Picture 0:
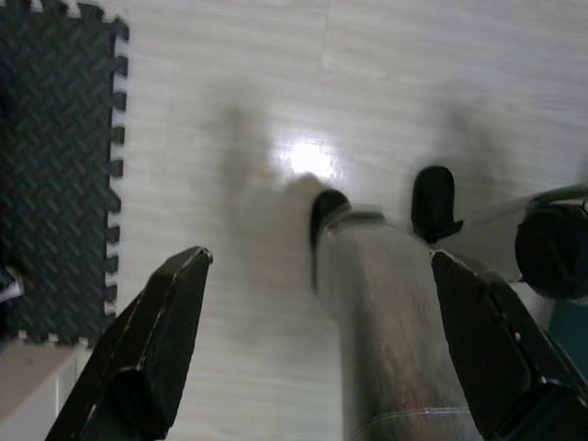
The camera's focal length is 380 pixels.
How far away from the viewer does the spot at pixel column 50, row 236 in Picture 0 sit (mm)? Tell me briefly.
Maybe 598 mm.
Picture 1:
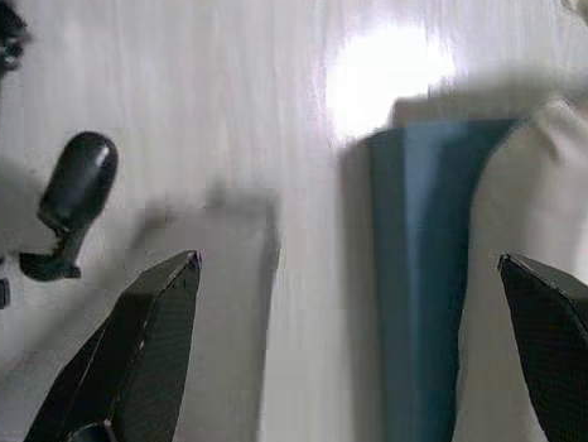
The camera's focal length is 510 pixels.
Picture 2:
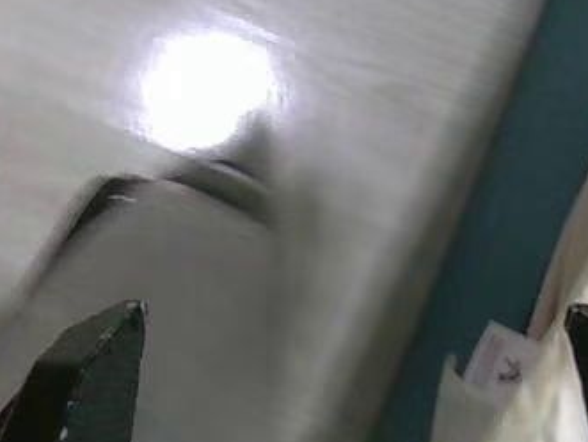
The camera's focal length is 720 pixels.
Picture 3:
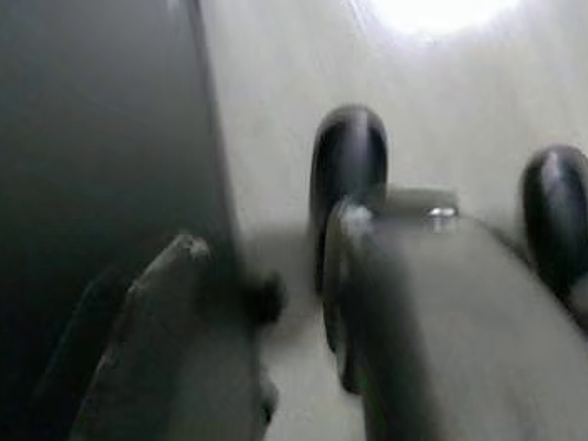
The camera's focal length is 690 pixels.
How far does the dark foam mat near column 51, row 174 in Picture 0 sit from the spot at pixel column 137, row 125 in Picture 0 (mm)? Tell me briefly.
153 mm
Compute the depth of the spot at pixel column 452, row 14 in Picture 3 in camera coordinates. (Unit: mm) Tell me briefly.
Approximately 590 mm.
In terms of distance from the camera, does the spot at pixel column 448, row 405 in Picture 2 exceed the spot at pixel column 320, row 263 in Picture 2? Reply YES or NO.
NO
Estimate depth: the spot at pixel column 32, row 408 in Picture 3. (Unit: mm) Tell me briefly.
The spot at pixel column 32, row 408 in Picture 3 sits about 75 mm away.
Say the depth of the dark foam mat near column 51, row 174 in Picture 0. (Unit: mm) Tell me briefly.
The depth is 583 mm.
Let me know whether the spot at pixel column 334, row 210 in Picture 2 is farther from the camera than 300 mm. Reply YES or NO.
YES
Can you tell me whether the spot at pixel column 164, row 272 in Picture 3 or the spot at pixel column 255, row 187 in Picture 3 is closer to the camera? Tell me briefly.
The spot at pixel column 164, row 272 in Picture 3 is closer to the camera.
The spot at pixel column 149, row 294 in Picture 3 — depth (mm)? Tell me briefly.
About 90 mm.
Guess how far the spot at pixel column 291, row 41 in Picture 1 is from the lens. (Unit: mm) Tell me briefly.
Roughly 606 mm.
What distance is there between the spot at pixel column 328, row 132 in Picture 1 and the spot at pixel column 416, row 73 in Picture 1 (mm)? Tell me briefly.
Close to 128 mm.
